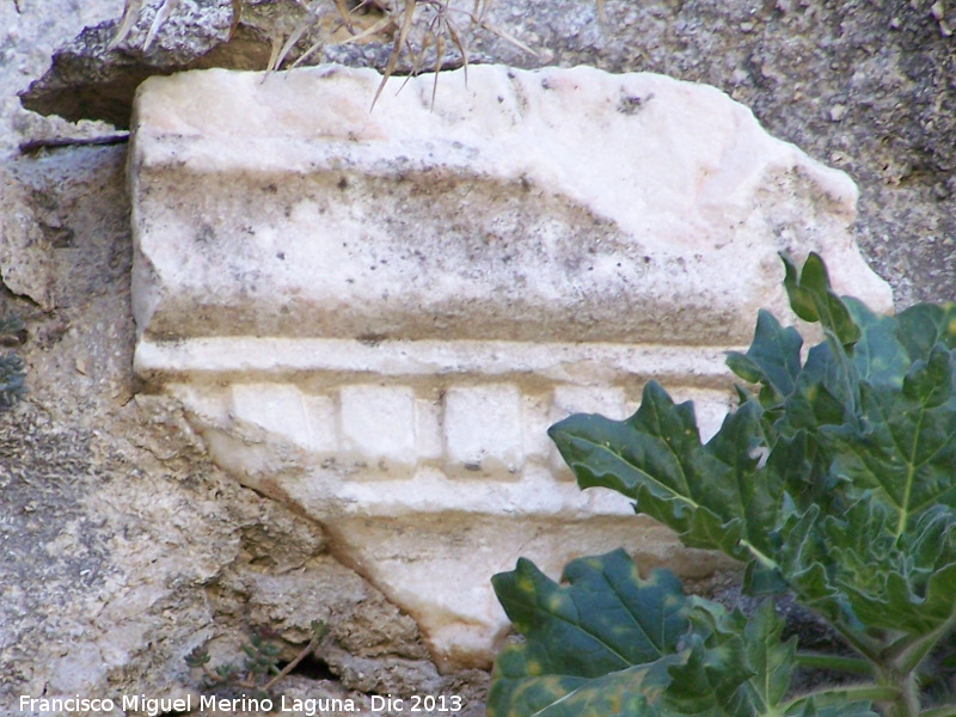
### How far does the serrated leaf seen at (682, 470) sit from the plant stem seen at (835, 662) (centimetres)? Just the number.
11.3

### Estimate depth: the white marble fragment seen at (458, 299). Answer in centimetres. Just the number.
83.3

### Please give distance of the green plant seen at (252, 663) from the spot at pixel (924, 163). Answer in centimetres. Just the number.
48.2

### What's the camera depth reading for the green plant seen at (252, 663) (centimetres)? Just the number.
78.5

